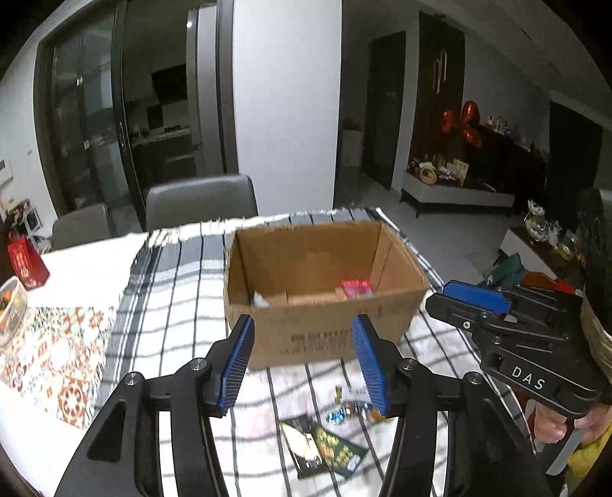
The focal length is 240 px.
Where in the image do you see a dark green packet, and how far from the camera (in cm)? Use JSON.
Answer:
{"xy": [321, 447], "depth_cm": 21.8}

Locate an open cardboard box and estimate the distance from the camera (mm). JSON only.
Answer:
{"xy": [325, 340], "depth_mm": 277}

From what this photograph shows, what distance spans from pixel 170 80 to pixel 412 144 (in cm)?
332.1

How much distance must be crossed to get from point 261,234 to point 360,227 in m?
0.15

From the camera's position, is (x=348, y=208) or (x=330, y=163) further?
(x=348, y=208)

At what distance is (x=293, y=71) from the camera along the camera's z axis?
962mm

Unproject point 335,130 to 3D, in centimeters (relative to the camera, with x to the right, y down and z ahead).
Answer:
(19.1, -76.3, 122.7)

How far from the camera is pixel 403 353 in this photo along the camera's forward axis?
332mm

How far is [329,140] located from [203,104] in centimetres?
81.5

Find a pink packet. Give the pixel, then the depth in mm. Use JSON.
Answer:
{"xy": [355, 288], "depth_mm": 406}

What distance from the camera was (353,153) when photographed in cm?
323.5

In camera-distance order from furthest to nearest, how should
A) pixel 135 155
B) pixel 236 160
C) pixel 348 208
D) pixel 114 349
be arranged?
pixel 135 155, pixel 348 208, pixel 236 160, pixel 114 349

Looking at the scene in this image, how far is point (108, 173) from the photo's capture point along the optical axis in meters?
1.13

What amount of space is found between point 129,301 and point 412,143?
2617 millimetres

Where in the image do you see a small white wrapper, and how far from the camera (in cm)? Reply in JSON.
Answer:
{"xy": [259, 299], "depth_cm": 38.4}

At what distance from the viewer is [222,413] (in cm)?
6.5

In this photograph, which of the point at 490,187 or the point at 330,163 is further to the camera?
the point at 490,187

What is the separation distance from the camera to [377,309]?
24.9cm

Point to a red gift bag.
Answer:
(27, 260)

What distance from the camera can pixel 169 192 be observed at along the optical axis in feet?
2.07

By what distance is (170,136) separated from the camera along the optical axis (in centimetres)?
247.1

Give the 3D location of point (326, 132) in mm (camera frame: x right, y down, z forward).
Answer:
(139, -744, 1232)
